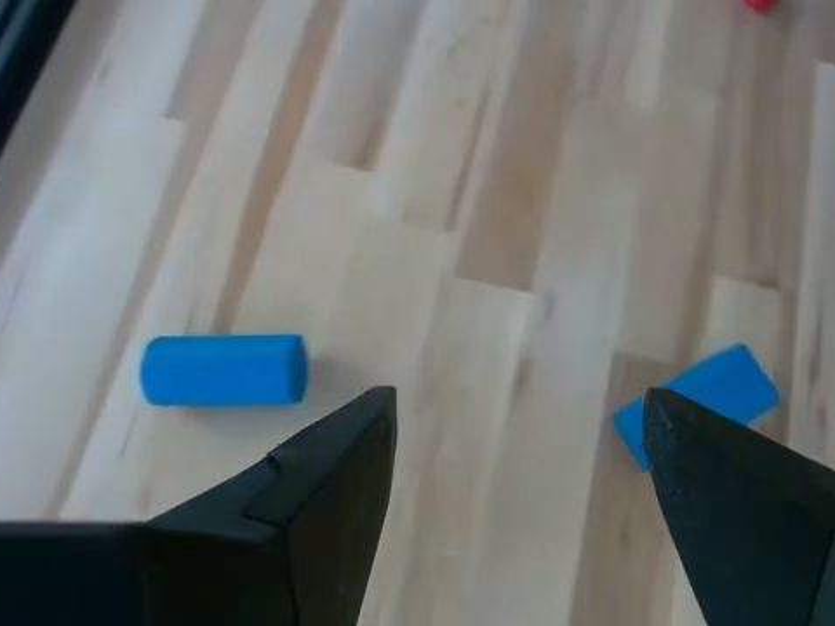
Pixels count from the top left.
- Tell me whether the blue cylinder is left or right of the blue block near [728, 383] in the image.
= left
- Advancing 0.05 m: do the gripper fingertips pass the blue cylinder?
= No
